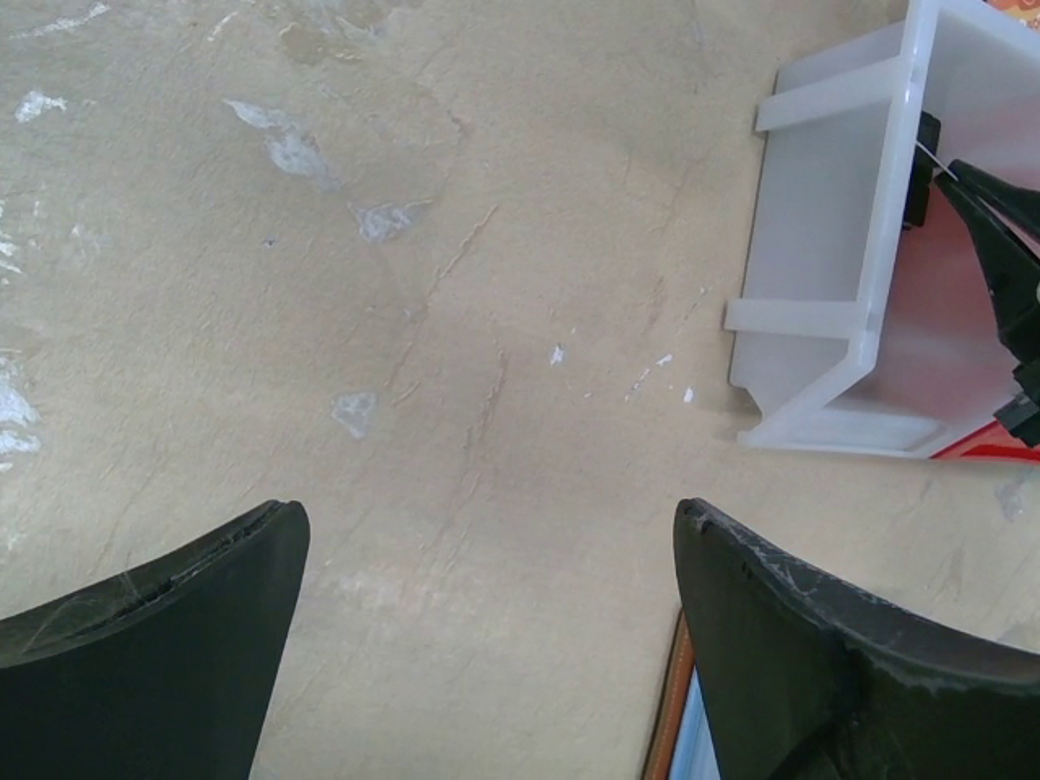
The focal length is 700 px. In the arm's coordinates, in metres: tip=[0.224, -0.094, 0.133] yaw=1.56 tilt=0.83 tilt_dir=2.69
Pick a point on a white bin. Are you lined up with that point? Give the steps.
White bin: pixel (993, 73)
Where the gripper would land if it went straight down: (359, 432)
Offset right in the picture ~ 0.251 m
Offset up in the picture ~ 0.147 m
Picture right, in the arm's axes = (cos(yaw), sin(yaw)) = (cos(1.56), sin(1.56)) = (0.011, 1.000)
Picture up, in the arm's axes = (-sin(yaw), cos(yaw)) = (-1.000, 0.011)
Move = offset right * picture right + offset up * picture up = 0.251 * (0.011, 1.000) + 0.147 * (-1.000, 0.011) = (-0.144, 0.253) m
New position = tip + move = (0.224, -0.094) + (-0.144, 0.253) = (0.080, 0.159) m
Distance to move = sqrt((-0.144)**2 + 0.253**2) = 0.291 m
Lined up (within 0.02 m)? 0.291 >= 0.02, so no
